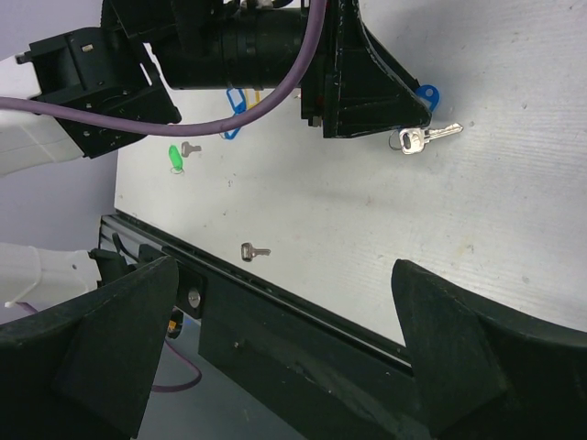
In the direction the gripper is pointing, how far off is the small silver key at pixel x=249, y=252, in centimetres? 19.1
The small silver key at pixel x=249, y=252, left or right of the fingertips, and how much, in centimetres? left 5.2
